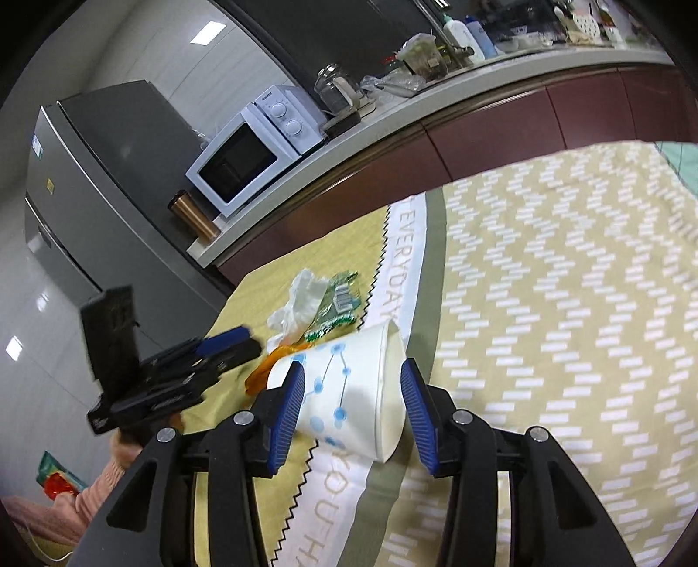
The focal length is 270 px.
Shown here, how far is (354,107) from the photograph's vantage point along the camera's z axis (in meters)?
0.678

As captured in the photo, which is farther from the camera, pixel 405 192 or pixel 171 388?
pixel 405 192

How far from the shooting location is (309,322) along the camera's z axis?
24.7 centimetres

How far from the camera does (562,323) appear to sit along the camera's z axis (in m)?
0.116

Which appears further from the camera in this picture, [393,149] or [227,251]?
[227,251]

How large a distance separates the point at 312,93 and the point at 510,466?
3.986 ft

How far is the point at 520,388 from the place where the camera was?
0.112 m

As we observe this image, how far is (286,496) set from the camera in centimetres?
14.5

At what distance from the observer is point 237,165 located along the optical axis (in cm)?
76.1

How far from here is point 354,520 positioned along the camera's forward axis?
0.112m

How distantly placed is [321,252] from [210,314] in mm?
634

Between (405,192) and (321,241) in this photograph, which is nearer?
(321,241)

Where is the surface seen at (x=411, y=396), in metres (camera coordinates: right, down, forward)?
(0.024, 0.038, 0.100)

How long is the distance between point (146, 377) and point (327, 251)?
26.5 centimetres

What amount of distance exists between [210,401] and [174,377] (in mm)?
166

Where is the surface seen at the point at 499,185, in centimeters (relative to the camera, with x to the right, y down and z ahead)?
(14.6, -11.5, 21.4)

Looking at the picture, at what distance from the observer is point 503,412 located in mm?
110

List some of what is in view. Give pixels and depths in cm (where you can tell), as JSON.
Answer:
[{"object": "zigzag-patterned cloth", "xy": [567, 305], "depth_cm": 11.8}, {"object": "white paper cup", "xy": [349, 393], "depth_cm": 13.0}, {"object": "grey fridge", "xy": [79, 196]}]
